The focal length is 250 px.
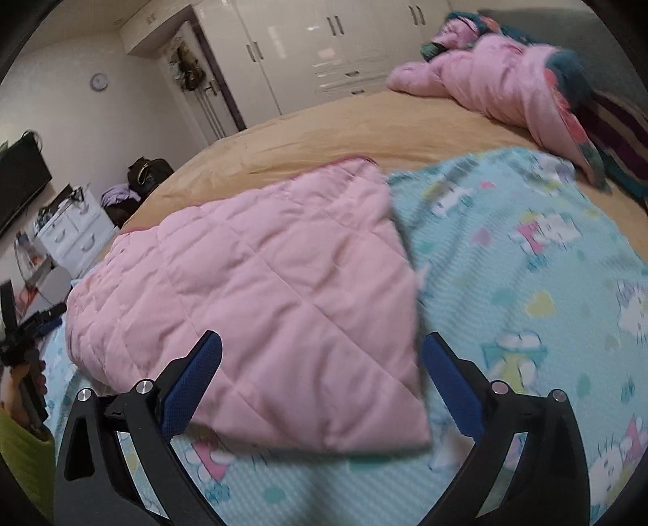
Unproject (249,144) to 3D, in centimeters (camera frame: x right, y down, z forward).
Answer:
(-33.7, -56.1, 100.9)

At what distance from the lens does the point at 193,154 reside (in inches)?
109.27

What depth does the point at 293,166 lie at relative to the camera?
1.865 feet

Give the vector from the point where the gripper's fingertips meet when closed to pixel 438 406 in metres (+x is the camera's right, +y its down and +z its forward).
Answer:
(0.084, 0.067, 0.020)

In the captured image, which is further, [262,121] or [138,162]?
[262,121]

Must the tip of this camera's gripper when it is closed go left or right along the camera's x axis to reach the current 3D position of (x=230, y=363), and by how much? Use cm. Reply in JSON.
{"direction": "left", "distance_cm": 5.7}

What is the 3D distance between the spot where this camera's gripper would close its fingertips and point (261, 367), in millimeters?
44

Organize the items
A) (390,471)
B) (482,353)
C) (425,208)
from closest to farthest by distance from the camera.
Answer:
1. (390,471)
2. (482,353)
3. (425,208)

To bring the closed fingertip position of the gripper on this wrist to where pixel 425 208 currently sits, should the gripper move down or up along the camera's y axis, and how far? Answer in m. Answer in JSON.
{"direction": "up", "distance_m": 0.114}

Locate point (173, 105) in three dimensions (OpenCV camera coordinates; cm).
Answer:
(-198.1, -214.4, 233.6)

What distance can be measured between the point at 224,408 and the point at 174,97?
376.8 cm

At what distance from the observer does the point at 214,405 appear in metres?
0.126

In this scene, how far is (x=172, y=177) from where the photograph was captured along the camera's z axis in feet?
3.723

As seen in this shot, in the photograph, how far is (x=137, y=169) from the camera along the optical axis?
172.1cm

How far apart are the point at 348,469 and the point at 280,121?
1.504 m

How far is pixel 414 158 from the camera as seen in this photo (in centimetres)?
43.8

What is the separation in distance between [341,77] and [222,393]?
2.584 metres

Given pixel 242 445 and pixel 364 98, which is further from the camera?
pixel 364 98

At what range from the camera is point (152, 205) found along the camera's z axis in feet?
2.820

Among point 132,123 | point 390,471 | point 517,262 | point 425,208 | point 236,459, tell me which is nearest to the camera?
point 390,471

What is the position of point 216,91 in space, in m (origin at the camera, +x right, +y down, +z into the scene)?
(-1.198, -1.969, 2.091)

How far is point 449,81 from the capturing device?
66.8 cm

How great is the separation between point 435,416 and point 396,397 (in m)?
0.060

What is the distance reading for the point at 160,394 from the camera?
0.198 feet

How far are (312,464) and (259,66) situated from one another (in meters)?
2.728

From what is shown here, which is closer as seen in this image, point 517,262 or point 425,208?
point 517,262

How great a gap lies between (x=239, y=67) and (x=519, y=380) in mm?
2810
